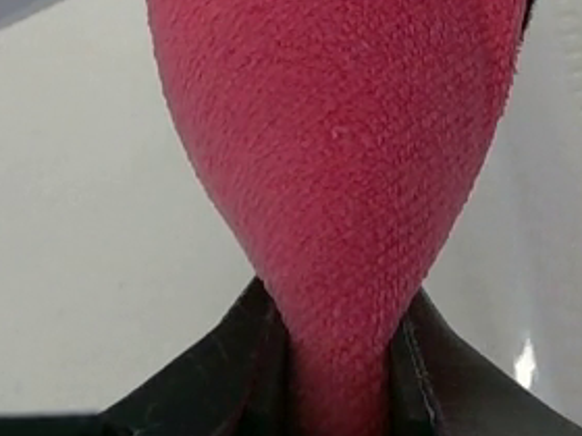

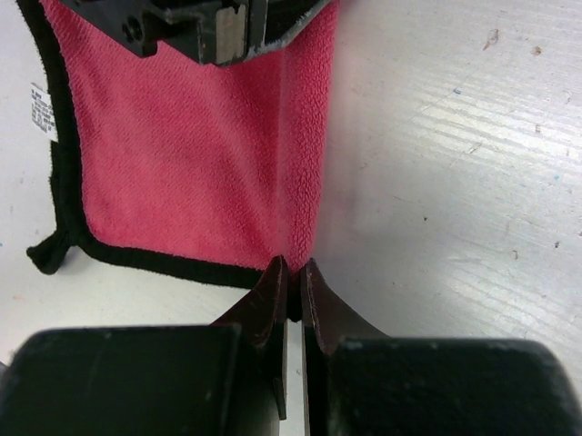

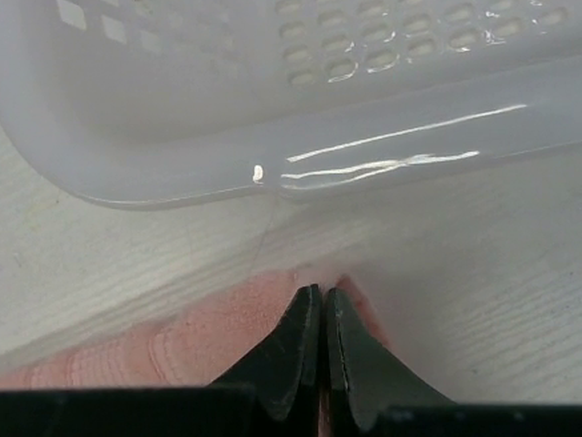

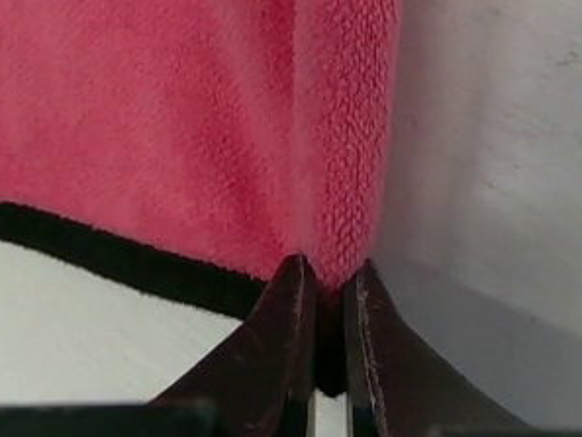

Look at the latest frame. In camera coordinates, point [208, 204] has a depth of seventeen centimetres.
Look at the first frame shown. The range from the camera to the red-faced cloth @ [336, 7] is nine centimetres.
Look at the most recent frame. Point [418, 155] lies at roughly fifteen centimetres from the camera.
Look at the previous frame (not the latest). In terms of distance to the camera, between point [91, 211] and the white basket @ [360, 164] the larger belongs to point [91, 211].
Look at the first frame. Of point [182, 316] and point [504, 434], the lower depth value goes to point [504, 434].
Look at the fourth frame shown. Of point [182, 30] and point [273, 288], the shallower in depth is point [273, 288].
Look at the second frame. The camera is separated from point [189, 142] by seventeen centimetres.
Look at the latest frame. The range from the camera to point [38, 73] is eighteen centimetres.
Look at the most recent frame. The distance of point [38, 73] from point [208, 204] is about six centimetres.
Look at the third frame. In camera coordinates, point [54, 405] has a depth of three centimetres.
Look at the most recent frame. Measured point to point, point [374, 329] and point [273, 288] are three centimetres apart.
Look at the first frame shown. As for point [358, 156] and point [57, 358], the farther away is point [57, 358].
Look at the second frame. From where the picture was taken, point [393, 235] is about fifteen centimetres away.
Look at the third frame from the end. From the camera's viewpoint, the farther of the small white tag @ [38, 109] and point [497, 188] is the small white tag @ [38, 109].
